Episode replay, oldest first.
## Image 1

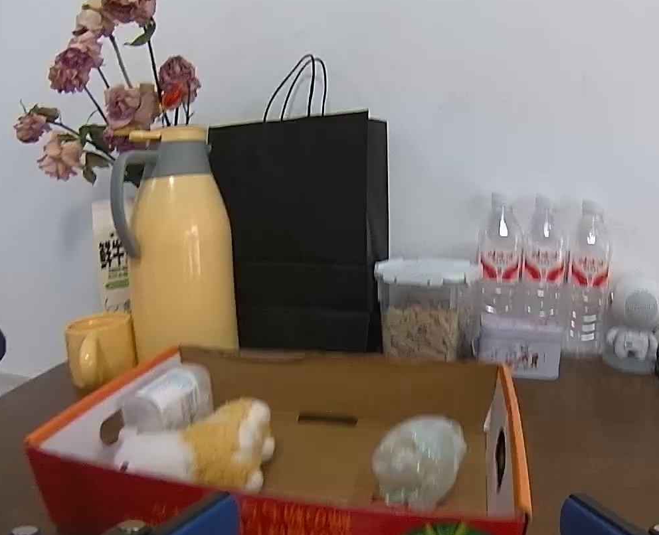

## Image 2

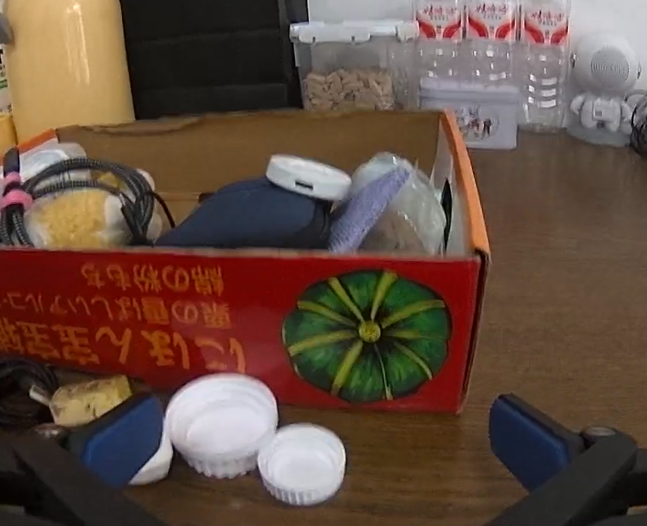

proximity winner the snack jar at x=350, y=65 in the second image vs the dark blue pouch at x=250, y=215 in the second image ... dark blue pouch
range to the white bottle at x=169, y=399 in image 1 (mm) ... 389
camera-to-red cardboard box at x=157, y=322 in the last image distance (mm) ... 197
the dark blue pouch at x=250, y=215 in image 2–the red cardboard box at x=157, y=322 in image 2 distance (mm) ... 61
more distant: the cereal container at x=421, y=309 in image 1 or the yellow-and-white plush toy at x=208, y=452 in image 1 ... cereal container
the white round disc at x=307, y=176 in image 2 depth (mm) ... 241
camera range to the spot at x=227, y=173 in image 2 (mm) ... 412
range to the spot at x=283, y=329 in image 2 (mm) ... 190
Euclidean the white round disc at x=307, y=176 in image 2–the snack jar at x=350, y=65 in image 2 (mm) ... 331
